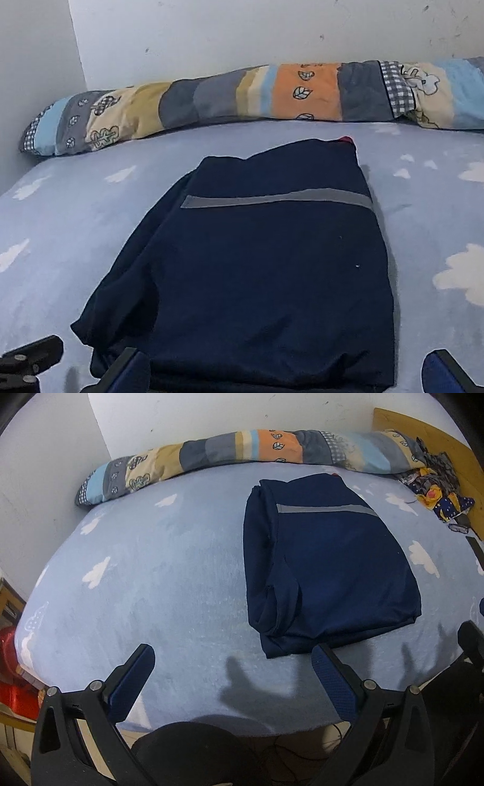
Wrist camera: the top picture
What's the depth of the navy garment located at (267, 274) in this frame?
around 28.0 centimeters

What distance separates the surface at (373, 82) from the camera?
around 69.5 centimeters

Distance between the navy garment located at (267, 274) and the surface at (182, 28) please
around 126.1 centimeters

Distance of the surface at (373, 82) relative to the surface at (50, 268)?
around 74.3 centimeters

